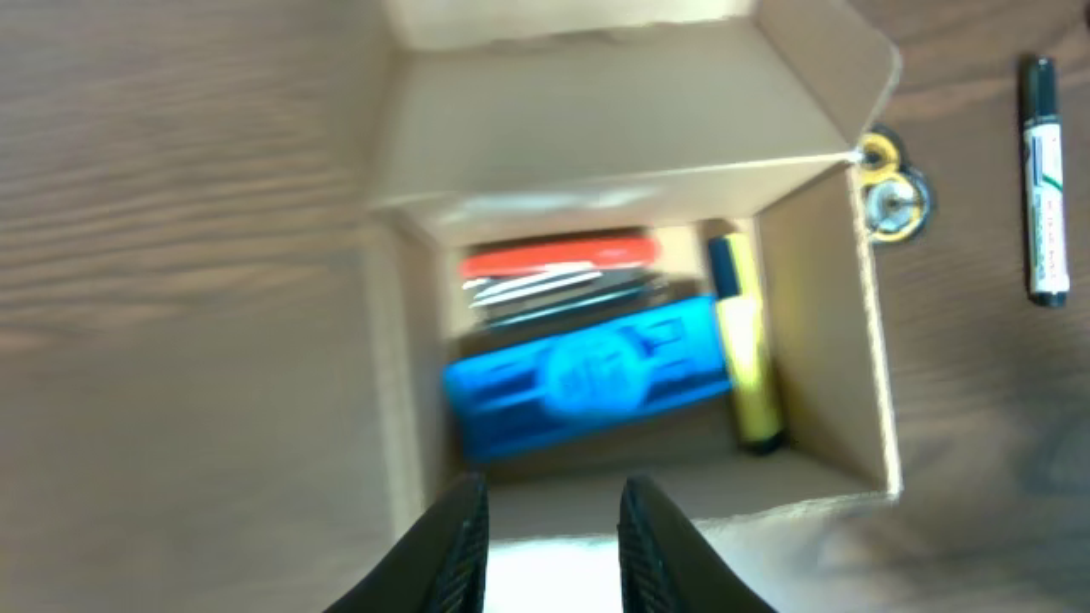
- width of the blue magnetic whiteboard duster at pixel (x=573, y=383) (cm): 5.1
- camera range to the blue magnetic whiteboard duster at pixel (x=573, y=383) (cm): 28.2
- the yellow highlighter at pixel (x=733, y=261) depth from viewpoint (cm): 29.3
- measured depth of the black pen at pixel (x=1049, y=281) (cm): 29.9
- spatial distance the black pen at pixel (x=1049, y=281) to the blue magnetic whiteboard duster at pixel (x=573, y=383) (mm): 267
